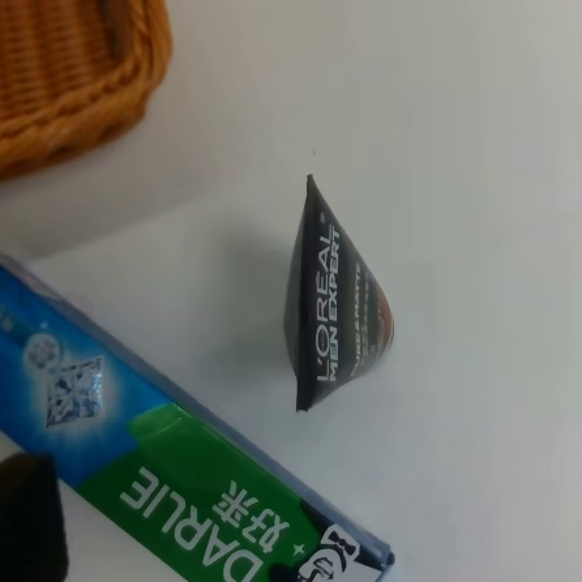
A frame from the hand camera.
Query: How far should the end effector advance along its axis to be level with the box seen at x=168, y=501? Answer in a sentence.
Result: The along-axis distance from the fingertips to the box seen at x=168, y=501 works out to 18.2cm.
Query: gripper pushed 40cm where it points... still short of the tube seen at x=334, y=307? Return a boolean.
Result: False
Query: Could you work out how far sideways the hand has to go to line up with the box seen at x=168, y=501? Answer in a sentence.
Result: Compared with the fingertips, the box seen at x=168, y=501 sits off to the side by 8.0cm left.
